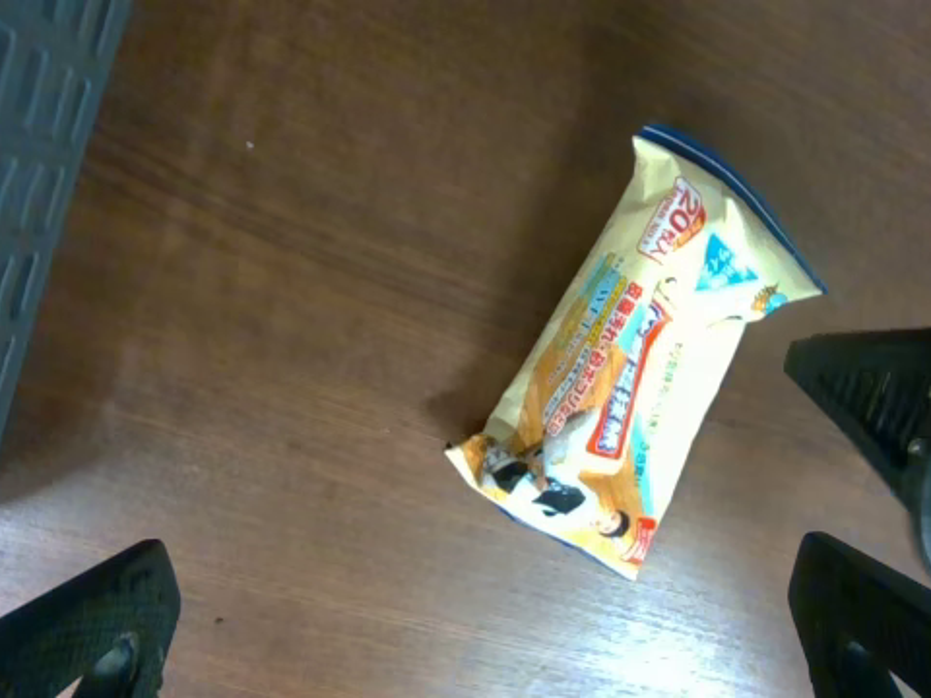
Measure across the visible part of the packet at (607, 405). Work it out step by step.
Real span ~ 19.6 cm
Edges: (531, 526), (747, 187)
Apparent span = sqrt((747 - 531)**2 + (526 - 187)**2) = 402 px
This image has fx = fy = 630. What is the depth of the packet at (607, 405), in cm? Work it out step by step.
Distance = focal length * real span / apparent span = 630 * 19.6 / 402 = 30.7 cm
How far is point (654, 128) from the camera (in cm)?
29.0
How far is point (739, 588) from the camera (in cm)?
39.0
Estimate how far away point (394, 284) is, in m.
0.326
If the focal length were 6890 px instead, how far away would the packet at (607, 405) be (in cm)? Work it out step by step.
Distance = focal length * real span / apparent span = 6890 * 19.6 / 402 = 335.9 cm
